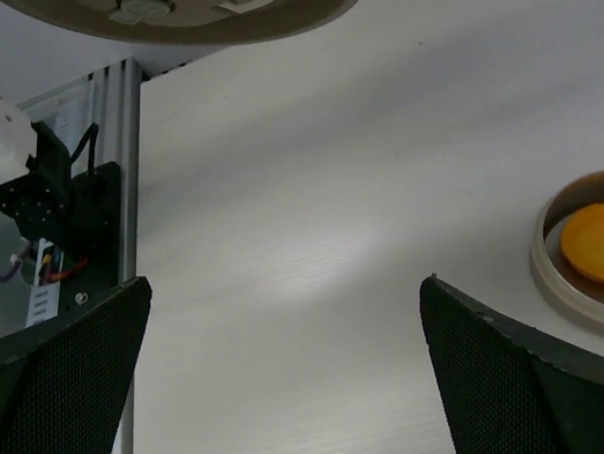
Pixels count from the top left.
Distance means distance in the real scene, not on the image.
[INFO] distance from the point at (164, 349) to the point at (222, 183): 188mm.
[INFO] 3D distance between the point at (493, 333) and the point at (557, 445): 28mm.
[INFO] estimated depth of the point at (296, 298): 413mm.
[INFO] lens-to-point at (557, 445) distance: 76mm.
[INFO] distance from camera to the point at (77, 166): 587mm.
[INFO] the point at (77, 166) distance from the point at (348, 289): 407mm.
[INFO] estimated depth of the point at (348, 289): 401mm.
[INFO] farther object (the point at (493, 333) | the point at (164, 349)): The point at (164, 349).
